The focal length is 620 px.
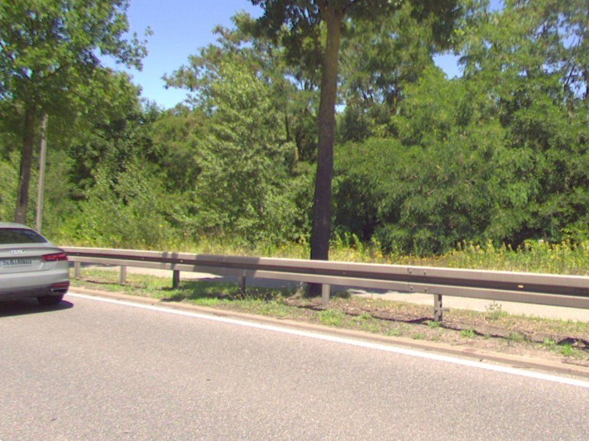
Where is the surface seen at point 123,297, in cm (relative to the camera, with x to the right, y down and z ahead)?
(-290, 131, 1151)

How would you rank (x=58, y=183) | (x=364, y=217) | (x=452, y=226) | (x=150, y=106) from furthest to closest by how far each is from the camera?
(x=150, y=106) > (x=58, y=183) > (x=364, y=217) > (x=452, y=226)

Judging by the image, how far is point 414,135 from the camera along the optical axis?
2073 cm

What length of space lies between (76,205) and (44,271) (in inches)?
1277

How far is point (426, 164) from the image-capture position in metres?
17.7

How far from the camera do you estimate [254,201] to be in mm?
23683

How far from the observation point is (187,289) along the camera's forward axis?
1195 cm

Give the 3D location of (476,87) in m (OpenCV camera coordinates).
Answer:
(6.77, -4.84, 22.06)

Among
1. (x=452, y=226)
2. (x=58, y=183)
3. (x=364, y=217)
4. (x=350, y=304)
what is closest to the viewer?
(x=350, y=304)

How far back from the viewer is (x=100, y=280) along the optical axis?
9.60 meters

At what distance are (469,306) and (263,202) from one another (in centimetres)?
1767

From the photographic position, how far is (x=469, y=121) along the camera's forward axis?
1993 cm

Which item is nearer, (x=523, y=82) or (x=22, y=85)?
(x=22, y=85)

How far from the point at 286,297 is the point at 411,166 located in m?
9.49

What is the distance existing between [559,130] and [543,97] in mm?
1274

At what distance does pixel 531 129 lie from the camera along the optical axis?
19724 mm

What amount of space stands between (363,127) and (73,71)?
1222cm

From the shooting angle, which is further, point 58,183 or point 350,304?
point 58,183

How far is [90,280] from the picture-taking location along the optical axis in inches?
368

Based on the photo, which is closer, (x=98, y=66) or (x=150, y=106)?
(x=98, y=66)

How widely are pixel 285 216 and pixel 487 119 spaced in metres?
8.23

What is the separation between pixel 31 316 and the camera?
9521 mm

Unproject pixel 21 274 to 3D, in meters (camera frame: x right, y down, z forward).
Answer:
(-3.49, 0.68, 8.87)
